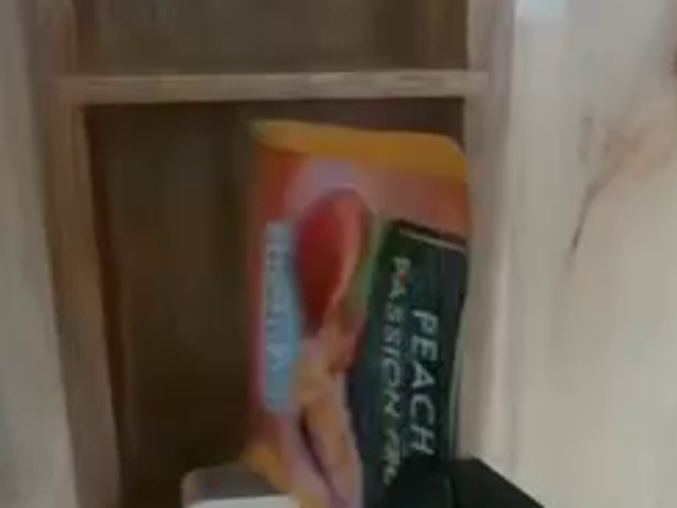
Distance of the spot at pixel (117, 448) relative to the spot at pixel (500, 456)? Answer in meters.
0.104 m
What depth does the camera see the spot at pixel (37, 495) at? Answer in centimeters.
That's 20.7 cm.
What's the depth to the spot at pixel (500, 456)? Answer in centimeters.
Maybe 22.3 cm.
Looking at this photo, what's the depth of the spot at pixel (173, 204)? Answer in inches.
It's about 7.5 in away.
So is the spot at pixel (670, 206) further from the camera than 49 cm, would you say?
nope
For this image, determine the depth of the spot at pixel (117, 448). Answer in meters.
The spot at pixel (117, 448) sits about 0.158 m away.
